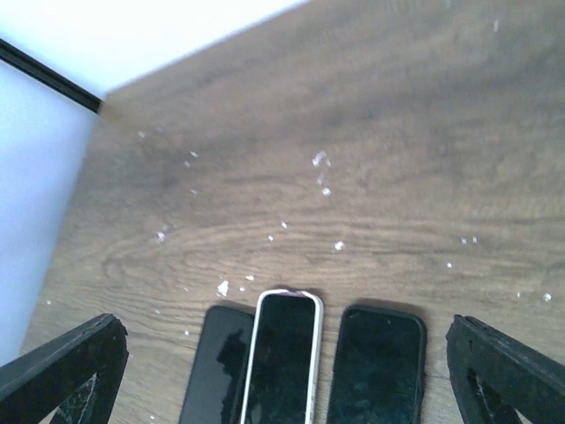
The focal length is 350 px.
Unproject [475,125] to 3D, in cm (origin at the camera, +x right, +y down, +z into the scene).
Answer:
(18.5, -8.2, 32.5)

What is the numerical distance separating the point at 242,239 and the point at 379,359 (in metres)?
0.22

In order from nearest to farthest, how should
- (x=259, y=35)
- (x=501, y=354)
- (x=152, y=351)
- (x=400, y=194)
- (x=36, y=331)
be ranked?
(x=501, y=354)
(x=400, y=194)
(x=152, y=351)
(x=259, y=35)
(x=36, y=331)

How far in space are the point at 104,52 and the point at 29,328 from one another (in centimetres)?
57.0

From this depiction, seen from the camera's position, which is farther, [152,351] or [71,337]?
[152,351]

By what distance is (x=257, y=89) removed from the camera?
20.46 inches

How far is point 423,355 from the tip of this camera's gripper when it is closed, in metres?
0.23

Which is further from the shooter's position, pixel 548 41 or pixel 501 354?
pixel 548 41

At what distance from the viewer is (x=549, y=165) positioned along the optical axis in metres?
0.28

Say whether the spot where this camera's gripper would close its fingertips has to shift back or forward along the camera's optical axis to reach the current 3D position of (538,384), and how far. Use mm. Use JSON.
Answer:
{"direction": "back", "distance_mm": 33}

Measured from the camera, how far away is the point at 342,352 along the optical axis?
0.31 metres

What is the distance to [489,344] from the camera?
76mm

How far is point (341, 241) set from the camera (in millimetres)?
364

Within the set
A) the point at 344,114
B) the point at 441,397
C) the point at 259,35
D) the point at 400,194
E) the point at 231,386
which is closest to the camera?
the point at 441,397

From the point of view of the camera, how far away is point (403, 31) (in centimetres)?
40.6

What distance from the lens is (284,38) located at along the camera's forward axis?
0.53m

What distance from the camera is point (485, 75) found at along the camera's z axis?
334 mm

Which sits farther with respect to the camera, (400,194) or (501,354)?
(400,194)

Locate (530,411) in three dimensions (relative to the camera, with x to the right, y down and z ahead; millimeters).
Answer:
(47, 38, 64)

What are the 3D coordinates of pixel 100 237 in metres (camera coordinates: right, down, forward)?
(-0.334, 0.047, 0.633)

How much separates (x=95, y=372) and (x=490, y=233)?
304 mm

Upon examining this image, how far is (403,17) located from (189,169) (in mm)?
365

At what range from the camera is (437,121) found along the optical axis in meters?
0.35

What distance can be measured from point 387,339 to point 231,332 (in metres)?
0.18

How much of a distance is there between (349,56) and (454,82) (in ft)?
0.47

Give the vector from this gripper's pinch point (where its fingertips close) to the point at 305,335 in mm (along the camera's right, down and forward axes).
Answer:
(23, 87, 243)

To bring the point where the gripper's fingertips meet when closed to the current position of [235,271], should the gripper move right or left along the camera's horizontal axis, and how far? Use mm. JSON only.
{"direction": "left", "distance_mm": 58}
